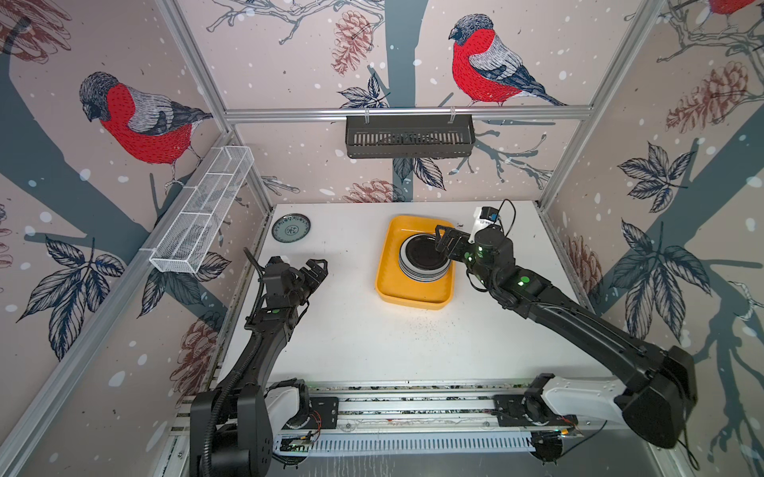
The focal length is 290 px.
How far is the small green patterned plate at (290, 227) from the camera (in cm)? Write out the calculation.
Actual span ≈ 15.3 cm
Opposite edges: (271, 227), (310, 227)
Span in the image = 310 − 271 = 39 px
Distance from the camera = focal length × actual span ÷ span in the image = 290 × 15.3 ÷ 39 = 113.8 cm
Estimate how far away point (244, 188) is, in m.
1.120
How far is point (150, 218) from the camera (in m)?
0.702
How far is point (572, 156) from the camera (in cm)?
106.1
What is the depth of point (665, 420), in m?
0.389
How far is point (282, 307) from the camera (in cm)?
66.3
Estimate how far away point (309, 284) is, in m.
0.772
